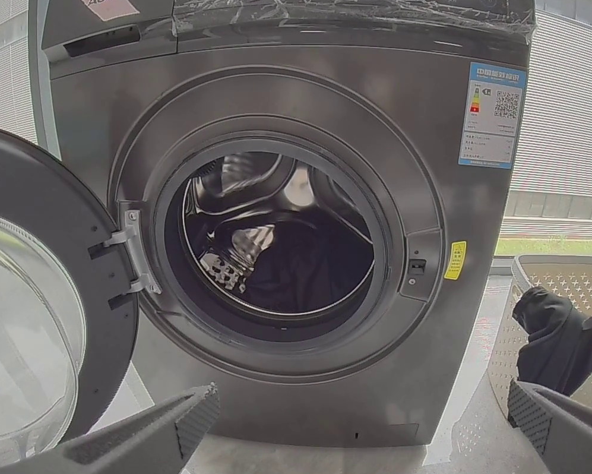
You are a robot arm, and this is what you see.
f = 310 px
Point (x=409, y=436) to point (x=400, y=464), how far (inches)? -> 2.8 inches
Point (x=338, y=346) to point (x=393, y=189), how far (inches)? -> 9.8 inches
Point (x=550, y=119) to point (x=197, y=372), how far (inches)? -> 54.2 inches
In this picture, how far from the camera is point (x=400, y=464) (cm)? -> 52.5 centimetres
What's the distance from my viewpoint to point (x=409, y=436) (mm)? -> 527 millimetres
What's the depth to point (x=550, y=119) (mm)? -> 879 millimetres
